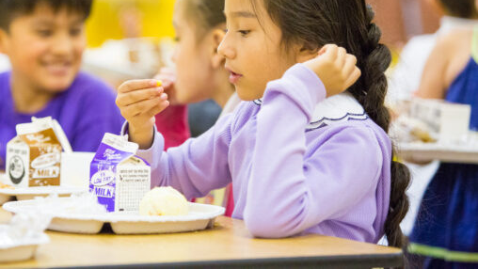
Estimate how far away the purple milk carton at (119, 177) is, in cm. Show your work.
Endpoints: (119, 135), (119, 212)
True size ≈ 10.4 cm
Size in the image = 212 − 135 = 77 px
Focal length ≈ 2000 px
Depth = focal length × true size / size in the image = 2000 × 10.4 / 77 = 270.1 cm
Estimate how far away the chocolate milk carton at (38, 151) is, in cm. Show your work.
Endpoints: (40, 117), (39, 187)
True size ≈ 10.1 cm
Size in the image = √((40 − 39)² + (187 − 117)²) = 70 px
Depth = focal length × true size / size in the image = 2000 × 10.1 / 70 = 288.6 cm
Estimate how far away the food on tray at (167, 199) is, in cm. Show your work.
Endpoints: (140, 202), (189, 202)
True size ≈ 6.6 cm
Size in the image = 189 − 140 = 49 px
Depth = focal length × true size / size in the image = 2000 × 6.6 / 49 = 269.4 cm
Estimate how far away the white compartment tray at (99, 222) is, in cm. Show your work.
Endpoints: (3, 207), (223, 213)
True size ≈ 28.8 cm
Size in the image = √((223 − 3)² + (213 − 207)²) = 220 px
Depth = focal length × true size / size in the image = 2000 × 28.8 / 220 = 261.8 cm
